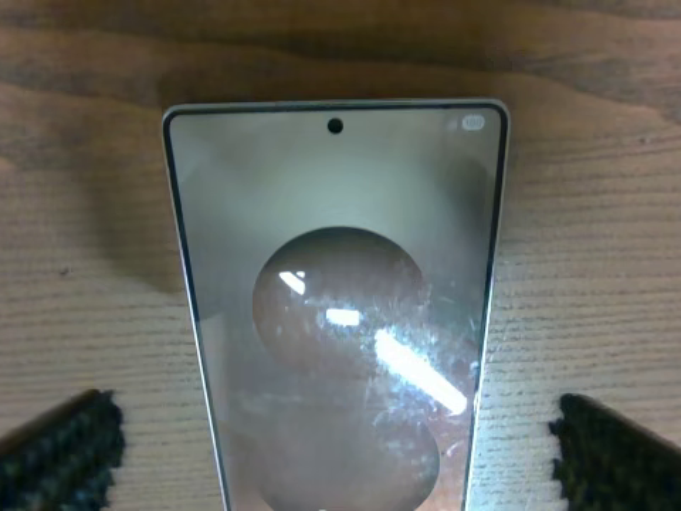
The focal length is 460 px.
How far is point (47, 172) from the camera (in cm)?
11.1
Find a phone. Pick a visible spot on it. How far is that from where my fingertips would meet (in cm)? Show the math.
Where the fingertips would meet: at (342, 419), depth ≈ 9.5 cm
Phone: at (338, 192), depth ≈ 11.1 cm
Ahead = object depth - fingertip depth = 11.1 - 9.5 = 1.6 cm
Right of the fingertips ≈ -0.1 cm
Down from the fingertips ≈ -4.9 cm
Distance = √(ahead² + right² + down²) = √(1.6² + (-0.1)² + (-4.9)²) = 5.2 cm
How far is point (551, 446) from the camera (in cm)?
15.1
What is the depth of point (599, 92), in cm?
11.0
